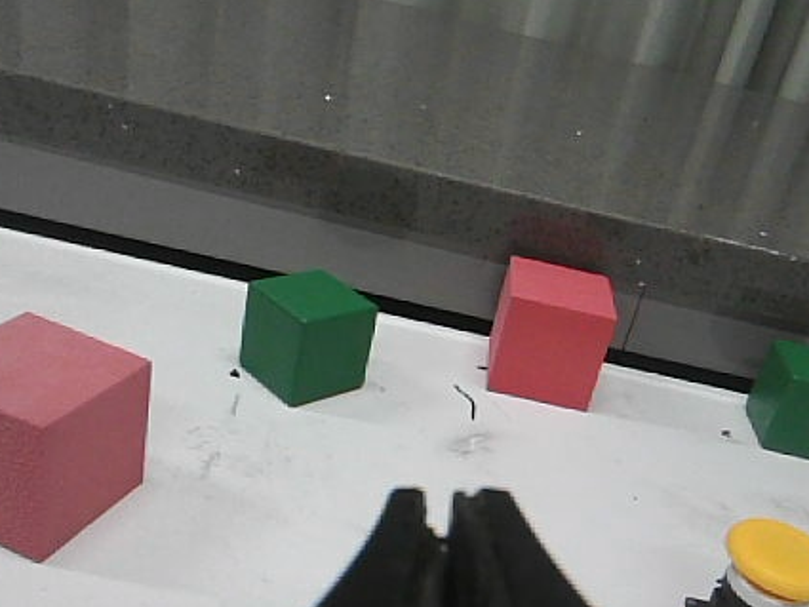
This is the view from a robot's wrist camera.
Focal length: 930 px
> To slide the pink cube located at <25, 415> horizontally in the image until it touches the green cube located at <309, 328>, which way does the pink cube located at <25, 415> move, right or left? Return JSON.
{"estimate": "right"}
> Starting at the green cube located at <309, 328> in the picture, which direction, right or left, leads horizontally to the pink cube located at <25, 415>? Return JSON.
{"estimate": "left"}
